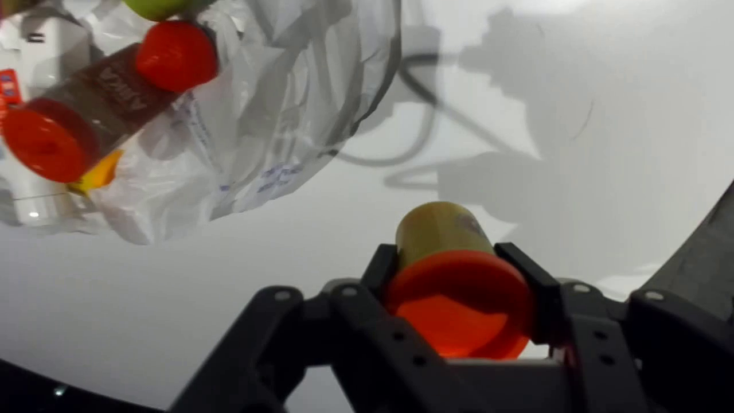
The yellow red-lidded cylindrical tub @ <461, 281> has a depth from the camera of 5 inches.
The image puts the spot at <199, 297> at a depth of 19 inches.
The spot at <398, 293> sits 5 inches from the camera.
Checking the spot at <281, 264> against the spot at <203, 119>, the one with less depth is the spot at <203, 119>.
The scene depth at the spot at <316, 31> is 9 inches.
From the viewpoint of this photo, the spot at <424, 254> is 5 inches away.
